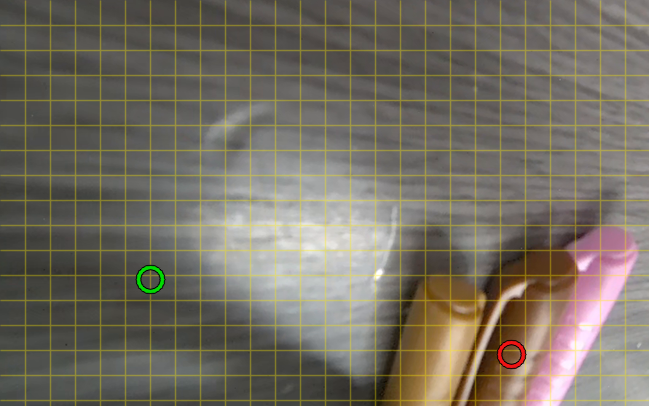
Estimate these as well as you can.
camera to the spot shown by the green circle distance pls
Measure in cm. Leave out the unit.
7.1

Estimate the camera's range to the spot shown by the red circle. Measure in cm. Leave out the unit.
9.9

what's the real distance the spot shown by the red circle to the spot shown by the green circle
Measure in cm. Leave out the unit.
6.8

